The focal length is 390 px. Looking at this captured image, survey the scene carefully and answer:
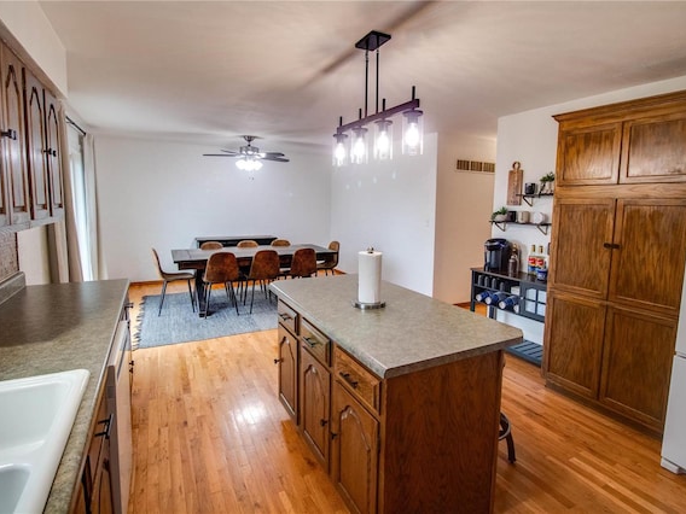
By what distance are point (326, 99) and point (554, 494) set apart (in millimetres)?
3290

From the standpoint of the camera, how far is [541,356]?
3.56m

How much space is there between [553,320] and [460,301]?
8.53ft

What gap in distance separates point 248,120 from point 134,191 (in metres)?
3.07

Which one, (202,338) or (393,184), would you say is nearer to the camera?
(202,338)

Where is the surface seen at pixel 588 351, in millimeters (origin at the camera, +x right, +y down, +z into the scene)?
(1763, 681, 2832)

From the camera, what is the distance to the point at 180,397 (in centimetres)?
294

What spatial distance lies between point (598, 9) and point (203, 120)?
395 centimetres

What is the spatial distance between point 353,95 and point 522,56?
54.7 inches

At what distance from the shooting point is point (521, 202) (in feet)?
13.1

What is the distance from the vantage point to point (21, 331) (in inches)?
68.7

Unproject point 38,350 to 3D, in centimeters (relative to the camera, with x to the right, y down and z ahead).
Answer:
(-119, 37, 154)

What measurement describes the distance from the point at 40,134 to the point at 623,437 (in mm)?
3865

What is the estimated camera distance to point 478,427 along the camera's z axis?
1.69m

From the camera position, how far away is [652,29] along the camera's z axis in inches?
83.4

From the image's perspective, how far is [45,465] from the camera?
0.88 m

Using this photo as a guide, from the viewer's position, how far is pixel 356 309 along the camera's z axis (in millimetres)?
2102

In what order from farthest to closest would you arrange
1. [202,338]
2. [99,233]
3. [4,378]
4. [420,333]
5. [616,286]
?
1. [99,233]
2. [202,338]
3. [616,286]
4. [420,333]
5. [4,378]

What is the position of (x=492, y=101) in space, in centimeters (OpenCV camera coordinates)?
(136, -141, 359)

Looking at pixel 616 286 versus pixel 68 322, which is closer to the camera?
pixel 68 322

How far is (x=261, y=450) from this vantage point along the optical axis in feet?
7.65

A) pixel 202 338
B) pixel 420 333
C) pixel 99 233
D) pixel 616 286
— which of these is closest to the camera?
pixel 420 333

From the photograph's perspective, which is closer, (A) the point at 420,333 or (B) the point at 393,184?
(A) the point at 420,333
